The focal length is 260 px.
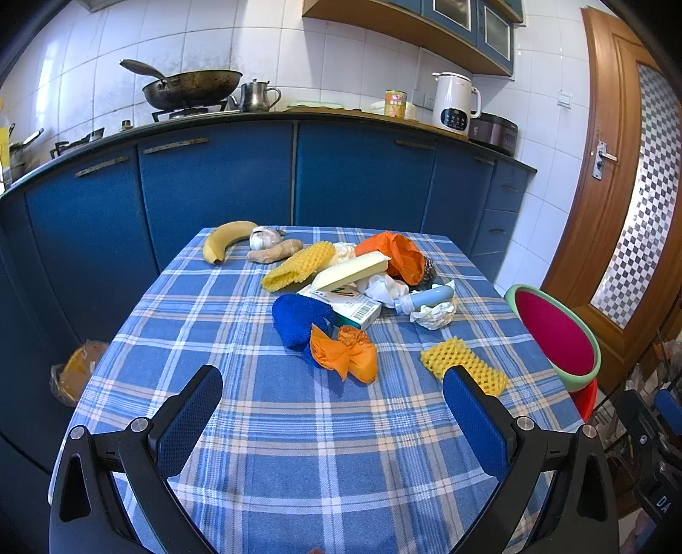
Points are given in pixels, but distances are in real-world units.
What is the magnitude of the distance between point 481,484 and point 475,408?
0.149 meters

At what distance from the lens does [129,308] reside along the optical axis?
1.893ft

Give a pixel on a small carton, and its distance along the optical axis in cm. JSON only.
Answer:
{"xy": [351, 304], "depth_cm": 30.1}

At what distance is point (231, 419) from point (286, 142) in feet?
1.924

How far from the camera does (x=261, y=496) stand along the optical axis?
0.139 m

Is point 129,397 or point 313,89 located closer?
point 129,397

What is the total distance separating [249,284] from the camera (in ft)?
1.144

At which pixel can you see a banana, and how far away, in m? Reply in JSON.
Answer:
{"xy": [217, 241], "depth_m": 0.398}

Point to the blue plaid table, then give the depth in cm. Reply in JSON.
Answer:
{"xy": [256, 409], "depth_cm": 20.1}

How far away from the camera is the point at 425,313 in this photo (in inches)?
10.86

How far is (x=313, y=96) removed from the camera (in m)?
0.905

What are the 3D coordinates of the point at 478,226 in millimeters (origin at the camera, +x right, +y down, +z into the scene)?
(650, -293, 1039)

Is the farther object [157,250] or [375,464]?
[157,250]

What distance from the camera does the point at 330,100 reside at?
3.091 feet

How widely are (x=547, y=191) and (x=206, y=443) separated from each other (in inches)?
61.89

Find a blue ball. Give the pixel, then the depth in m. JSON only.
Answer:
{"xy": [301, 318], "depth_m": 0.251}

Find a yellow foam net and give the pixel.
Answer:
(465, 365)

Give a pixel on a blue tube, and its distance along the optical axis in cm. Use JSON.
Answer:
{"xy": [424, 297], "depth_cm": 28.1}

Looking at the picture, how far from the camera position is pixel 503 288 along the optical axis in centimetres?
136.9

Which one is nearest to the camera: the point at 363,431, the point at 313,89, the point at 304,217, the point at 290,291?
the point at 363,431

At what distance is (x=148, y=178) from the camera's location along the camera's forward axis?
0.447 m

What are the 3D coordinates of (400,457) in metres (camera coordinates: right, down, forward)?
(0.052, 0.131, 0.173)

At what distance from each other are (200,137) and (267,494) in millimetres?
632
